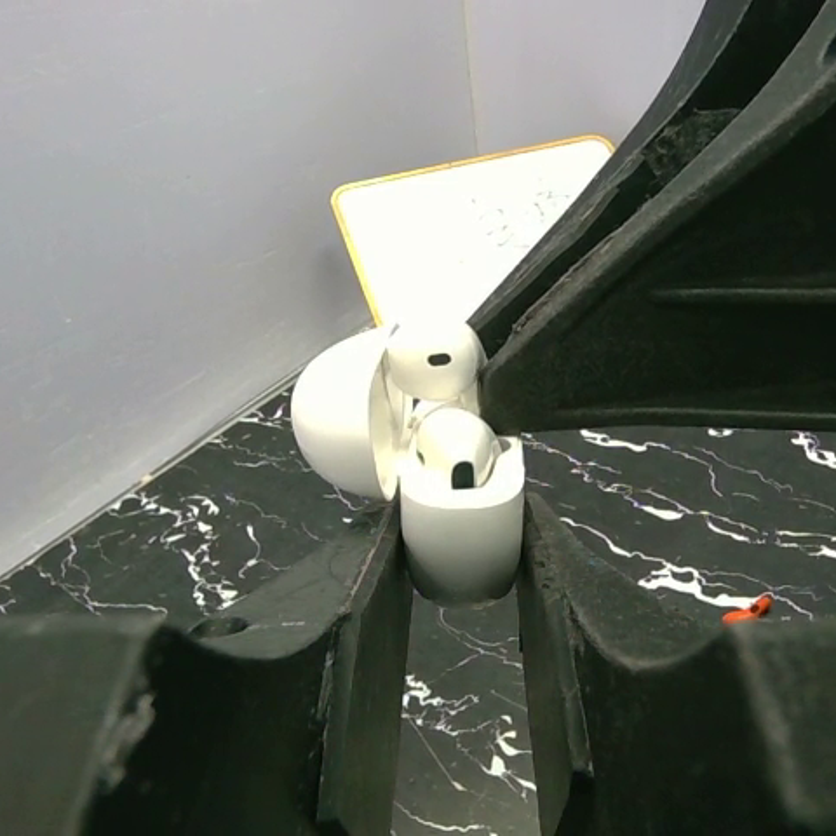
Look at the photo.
> Quick check: the whitish earbud at (434, 357) wider than 3 centimeters? Reply YES or NO.
NO.
> Estimate depth: the whitish earbud at (434, 357).
Roughly 11.6 centimeters.
